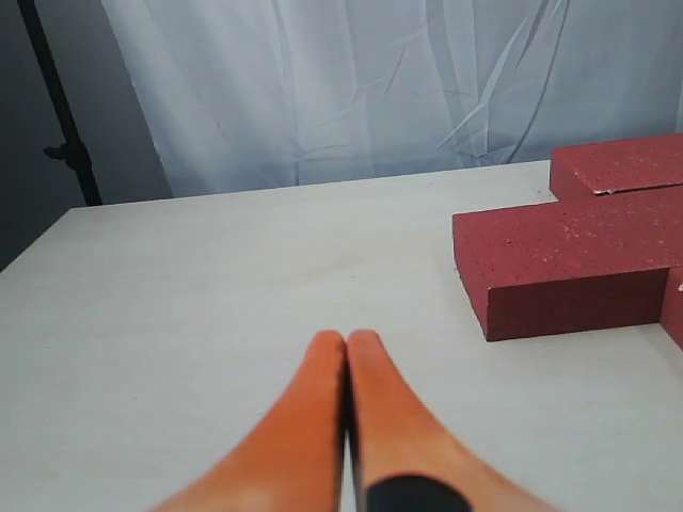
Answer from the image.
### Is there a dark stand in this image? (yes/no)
Yes

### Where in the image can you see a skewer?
I can't answer that: there isn't a skewer in the photo.

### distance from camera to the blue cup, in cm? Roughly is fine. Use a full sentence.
I can't find the blue cup in this picture.

